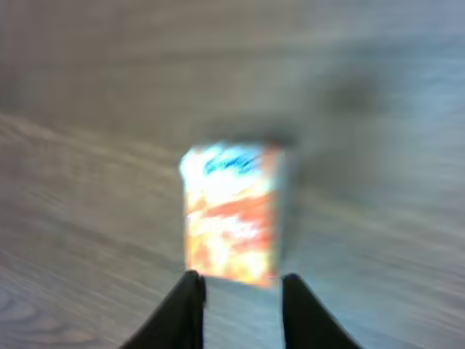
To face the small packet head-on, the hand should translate 9 mm to the left and 8 mm up.
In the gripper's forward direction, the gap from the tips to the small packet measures 67 mm.
